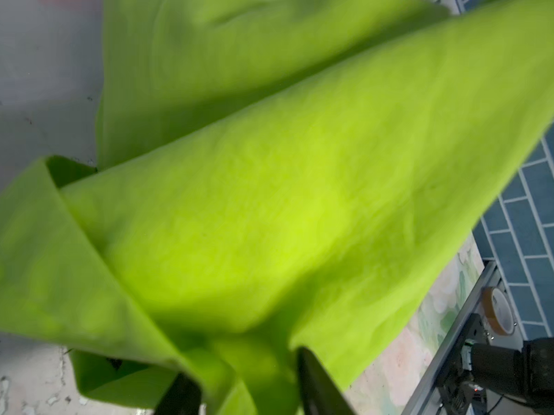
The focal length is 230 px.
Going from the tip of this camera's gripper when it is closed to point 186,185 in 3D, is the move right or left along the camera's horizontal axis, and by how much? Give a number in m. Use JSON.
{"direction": "left", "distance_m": 0.017}

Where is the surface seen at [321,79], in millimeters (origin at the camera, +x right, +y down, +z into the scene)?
(13, -37, 78)

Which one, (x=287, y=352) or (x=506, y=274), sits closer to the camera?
(x=287, y=352)

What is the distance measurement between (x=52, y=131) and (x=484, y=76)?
0.23 meters

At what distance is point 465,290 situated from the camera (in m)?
0.51

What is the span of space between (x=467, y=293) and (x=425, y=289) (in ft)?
1.74

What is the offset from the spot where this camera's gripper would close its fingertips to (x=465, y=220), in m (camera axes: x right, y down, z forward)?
(0.078, -0.053, 0.002)

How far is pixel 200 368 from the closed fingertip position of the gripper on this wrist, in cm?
2.3

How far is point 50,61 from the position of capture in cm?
15.9

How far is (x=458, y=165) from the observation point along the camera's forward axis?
0.09 metres

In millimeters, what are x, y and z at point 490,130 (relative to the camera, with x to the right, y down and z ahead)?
(69, -23, 88)

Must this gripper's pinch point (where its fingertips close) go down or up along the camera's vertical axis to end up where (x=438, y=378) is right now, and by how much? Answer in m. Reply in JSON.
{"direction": "down", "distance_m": 0.184}

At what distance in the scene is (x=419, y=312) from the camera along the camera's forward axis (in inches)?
15.04

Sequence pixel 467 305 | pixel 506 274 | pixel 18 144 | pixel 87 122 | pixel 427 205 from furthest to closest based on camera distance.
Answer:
pixel 506 274 > pixel 467 305 > pixel 87 122 > pixel 18 144 > pixel 427 205

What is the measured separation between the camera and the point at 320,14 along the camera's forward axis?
3.52 inches

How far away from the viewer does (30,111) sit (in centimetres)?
14.5

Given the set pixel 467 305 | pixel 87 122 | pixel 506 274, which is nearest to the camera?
pixel 87 122

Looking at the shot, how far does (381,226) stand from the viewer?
0.09m

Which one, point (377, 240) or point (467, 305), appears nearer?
point (377, 240)

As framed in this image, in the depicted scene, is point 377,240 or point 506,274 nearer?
point 377,240

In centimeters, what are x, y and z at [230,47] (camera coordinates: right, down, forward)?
(-1.8, -5.5, 8.9)

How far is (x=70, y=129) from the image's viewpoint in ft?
0.51

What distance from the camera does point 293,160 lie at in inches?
2.98

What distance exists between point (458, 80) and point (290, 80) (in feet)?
0.17

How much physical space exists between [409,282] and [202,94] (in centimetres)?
10.4

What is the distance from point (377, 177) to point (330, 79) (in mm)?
33

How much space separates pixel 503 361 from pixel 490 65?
477 mm
